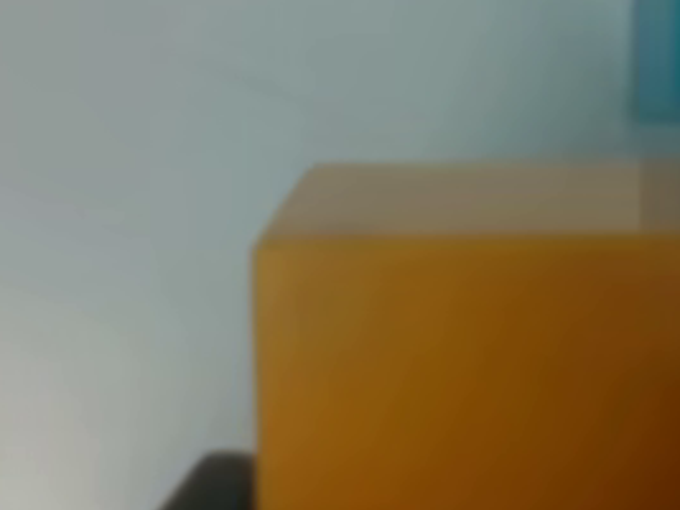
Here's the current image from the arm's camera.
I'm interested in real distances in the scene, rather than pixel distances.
**I'd like to know the distance between the spot at pixel 62,121 and the spot at pixel 362,141.**
about 47 mm

**How far away from the viewer does the spot at pixel 477,54 sit?**
about 244 mm

**the depth at the spot at pixel 520,136?**
about 244 mm

**the depth at the spot at pixel 62,121?**
about 244 mm

